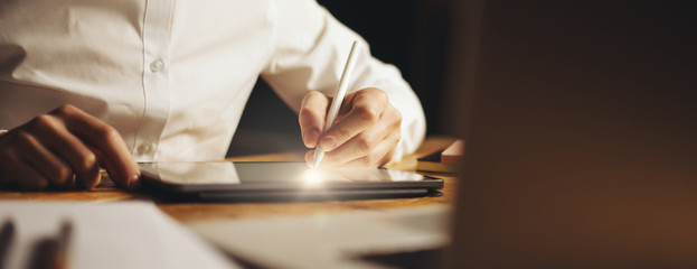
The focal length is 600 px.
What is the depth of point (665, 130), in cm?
33.1
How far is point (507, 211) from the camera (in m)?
0.313
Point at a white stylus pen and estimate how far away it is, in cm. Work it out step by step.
Pixel: (338, 99)
Opposite edges: (313, 167), (357, 43)
Size in the image = √((357 − 313)² + (167 − 43)²) = 132 px
Actual size ≈ 14.1 cm
Distance = focal length × actual size ÷ size in the image = 600 × 14.1 ÷ 132 = 64.1 cm
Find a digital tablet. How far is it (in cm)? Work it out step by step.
Pixel: (280, 182)
Opposite edges: (143, 179), (441, 184)
Size in the image = √((441 − 143)² + (184 − 179)²) = 298 px
Actual size ≈ 24.9 cm
Distance = focal length × actual size ÷ size in the image = 600 × 24.9 ÷ 298 = 50.1 cm
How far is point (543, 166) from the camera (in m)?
0.317
